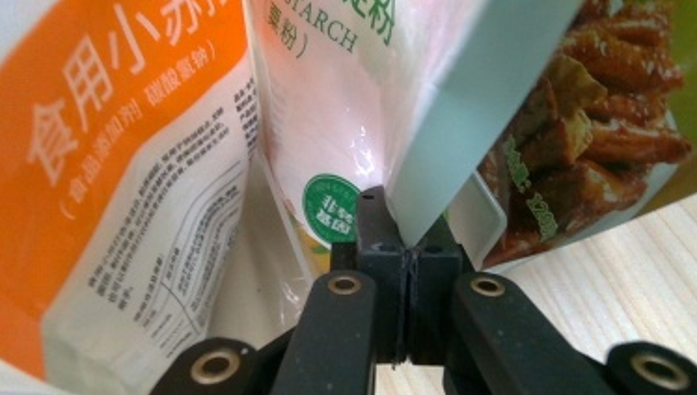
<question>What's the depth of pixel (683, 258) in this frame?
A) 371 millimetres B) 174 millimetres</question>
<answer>B</answer>
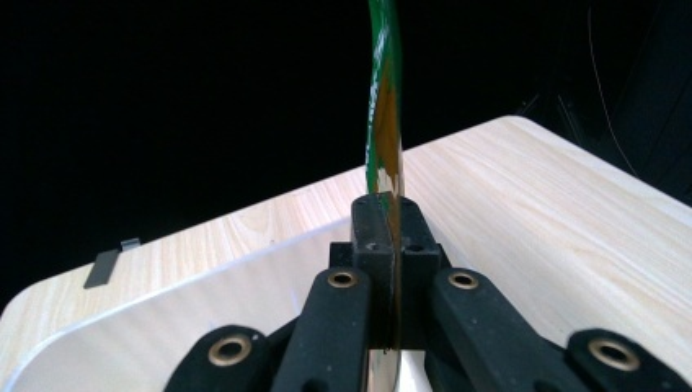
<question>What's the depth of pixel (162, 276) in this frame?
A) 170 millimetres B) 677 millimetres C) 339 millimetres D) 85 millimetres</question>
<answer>C</answer>
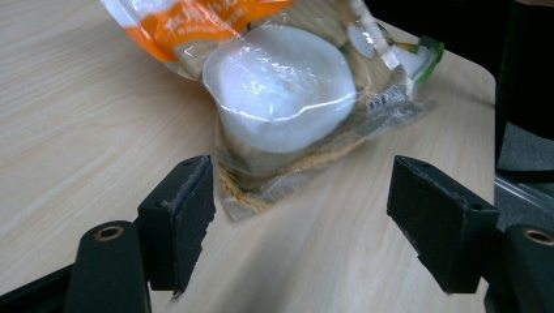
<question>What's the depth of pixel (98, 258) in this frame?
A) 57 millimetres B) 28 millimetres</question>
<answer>A</answer>
